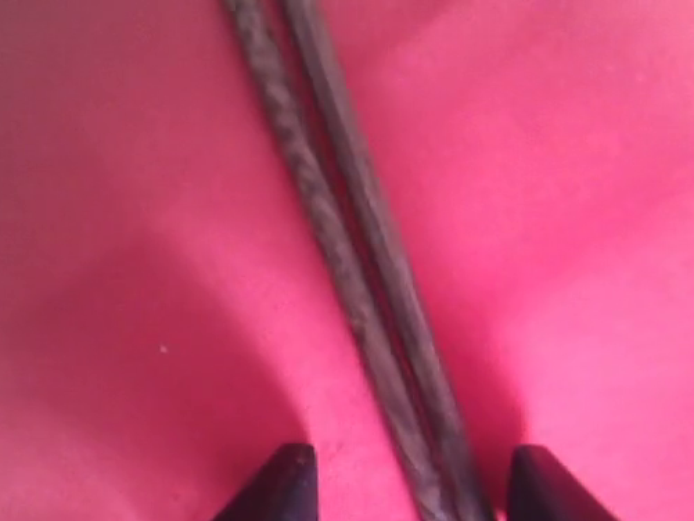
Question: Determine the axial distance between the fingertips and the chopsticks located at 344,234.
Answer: About 0.7 cm

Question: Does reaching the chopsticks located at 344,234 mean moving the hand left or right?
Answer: Left

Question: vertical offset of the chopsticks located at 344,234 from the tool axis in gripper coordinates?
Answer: 4.4 cm up

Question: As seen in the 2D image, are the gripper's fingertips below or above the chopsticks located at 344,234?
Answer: Below

